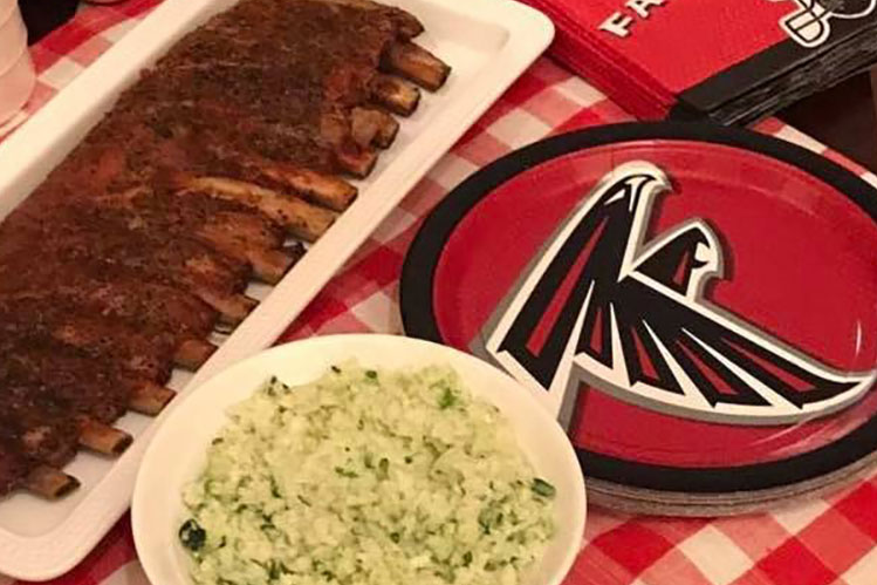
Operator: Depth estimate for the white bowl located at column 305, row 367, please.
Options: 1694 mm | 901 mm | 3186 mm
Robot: 901 mm
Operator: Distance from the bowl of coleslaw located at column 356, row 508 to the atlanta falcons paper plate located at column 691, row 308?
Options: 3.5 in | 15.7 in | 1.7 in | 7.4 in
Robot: 7.4 in
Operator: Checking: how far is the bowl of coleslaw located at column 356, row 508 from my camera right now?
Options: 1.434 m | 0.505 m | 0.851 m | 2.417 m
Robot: 0.851 m
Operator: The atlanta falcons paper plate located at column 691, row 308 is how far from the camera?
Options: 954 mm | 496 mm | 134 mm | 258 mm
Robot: 954 mm
